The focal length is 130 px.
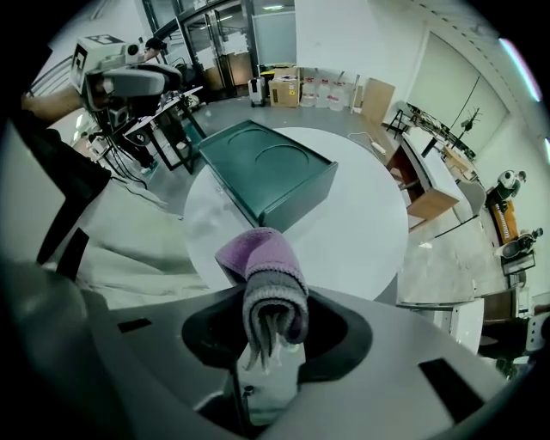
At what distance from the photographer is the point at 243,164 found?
0.613ft

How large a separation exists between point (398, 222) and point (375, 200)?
0.064m

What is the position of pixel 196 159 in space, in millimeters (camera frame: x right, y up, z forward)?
(-1016, 778, 1359)

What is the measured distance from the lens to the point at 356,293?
0.526 ft

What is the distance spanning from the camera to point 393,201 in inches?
8.77

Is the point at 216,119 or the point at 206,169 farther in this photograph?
the point at 216,119

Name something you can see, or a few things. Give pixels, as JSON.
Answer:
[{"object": "folded purple cloth", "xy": [266, 275]}]

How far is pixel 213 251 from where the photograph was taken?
20.6cm

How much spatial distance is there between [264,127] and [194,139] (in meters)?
1.989

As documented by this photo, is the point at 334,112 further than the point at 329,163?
Yes

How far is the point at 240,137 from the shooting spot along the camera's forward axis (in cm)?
22.4

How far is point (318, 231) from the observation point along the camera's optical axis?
0.694 ft

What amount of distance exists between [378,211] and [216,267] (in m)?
0.311

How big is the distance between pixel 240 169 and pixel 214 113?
3076 mm

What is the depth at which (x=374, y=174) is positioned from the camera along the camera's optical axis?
25.6 centimetres

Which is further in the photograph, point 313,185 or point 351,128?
point 351,128

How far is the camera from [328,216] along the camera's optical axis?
0.222 metres

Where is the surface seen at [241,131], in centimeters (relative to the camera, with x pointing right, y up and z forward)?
(-7.7, 19.3, 23.6)
